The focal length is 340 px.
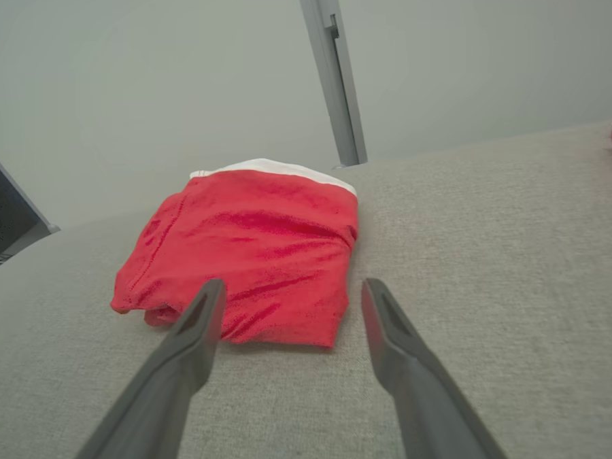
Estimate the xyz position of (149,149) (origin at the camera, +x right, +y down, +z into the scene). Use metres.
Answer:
(-0.386, -0.197, 0.818)

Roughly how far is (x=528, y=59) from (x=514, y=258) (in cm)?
51.2

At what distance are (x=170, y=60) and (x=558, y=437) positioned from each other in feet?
2.62

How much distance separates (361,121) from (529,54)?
279 millimetres

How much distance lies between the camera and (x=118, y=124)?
2.603 feet

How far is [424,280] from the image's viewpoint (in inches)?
8.13

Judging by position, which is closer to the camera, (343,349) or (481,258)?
(343,349)

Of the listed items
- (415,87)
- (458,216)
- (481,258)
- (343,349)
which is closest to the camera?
(343,349)

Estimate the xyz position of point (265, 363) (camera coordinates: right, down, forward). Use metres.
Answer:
(-0.023, 0.077, 0.185)

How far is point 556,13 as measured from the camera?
0.52 m

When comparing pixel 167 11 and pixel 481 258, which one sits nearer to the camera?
pixel 481 258

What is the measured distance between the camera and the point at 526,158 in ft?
1.01

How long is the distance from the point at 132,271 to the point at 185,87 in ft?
1.97

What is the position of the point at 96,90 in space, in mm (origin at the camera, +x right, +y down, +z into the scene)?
(-476, -318, 754)

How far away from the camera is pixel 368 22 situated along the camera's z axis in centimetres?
58.2

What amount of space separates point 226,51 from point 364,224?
549 millimetres

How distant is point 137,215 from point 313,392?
0.43 m

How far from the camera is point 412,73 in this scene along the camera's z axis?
610 mm

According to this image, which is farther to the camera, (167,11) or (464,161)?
(167,11)

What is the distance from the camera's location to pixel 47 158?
0.90 metres

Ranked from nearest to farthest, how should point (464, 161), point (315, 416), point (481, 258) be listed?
1. point (315, 416)
2. point (481, 258)
3. point (464, 161)

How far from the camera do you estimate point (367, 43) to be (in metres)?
0.60

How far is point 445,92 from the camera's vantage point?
615 millimetres
